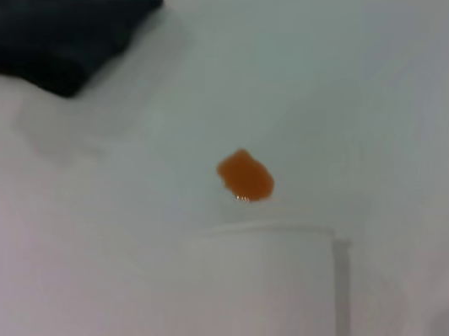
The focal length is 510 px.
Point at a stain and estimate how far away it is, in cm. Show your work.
Pixel: (246, 178)
Edges: (227, 158), (265, 197)
Size in pixels = sqrt((265 - 227)^2 + (197 - 158)^2) = 54 px
Physical size: about 3.3 cm
Depth = focal length * physical size / size in pixels = 510 * 3.3 / 54 = 31.2 cm
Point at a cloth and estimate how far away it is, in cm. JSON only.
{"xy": [55, 28], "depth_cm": 33.1}
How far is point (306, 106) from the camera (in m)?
0.32
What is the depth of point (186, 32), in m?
0.35
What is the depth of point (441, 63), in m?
0.33
